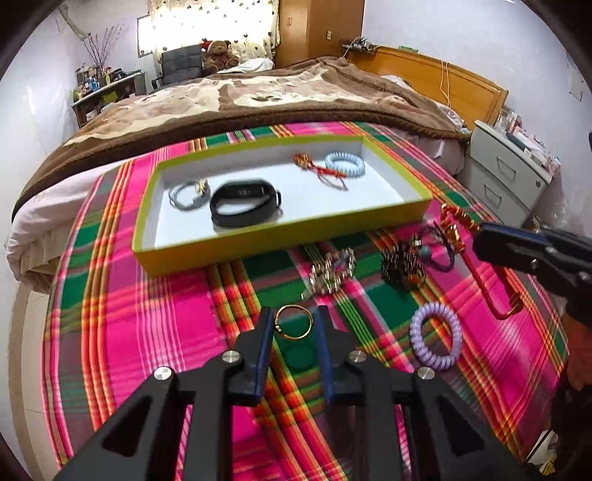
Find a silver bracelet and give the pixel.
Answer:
[329, 270]

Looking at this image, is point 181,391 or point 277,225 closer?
point 181,391

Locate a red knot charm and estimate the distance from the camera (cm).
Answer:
(315,168), 26.1 cm

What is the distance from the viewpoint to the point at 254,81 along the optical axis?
42.56 inches

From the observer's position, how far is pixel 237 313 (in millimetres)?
150

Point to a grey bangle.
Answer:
(187, 196)

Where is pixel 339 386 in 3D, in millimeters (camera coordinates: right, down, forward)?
(16, 46, 68)

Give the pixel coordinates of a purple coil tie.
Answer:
(437, 340)

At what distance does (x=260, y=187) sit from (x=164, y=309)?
140mm

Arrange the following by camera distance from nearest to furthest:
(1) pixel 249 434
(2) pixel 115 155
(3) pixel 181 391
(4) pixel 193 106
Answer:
1. (3) pixel 181 391
2. (1) pixel 249 434
3. (2) pixel 115 155
4. (4) pixel 193 106

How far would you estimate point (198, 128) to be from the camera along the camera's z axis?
42.4 centimetres

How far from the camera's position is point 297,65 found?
137.3 centimetres

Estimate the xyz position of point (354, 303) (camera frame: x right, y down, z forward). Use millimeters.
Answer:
(45, 36, 160)

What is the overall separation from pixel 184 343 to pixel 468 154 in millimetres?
1089

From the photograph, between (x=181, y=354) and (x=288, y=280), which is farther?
(x=288, y=280)

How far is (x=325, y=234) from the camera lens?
7.38 inches

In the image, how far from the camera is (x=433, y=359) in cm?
12.3

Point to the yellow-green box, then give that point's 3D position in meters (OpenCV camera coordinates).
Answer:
[281, 244], at (-0.009, -0.008, 0.179)

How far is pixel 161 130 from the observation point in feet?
1.312

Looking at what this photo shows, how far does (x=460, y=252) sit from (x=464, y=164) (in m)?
0.979

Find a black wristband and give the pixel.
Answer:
(244, 207)

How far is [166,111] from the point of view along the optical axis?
0.655 m

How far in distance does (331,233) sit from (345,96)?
3.295 feet
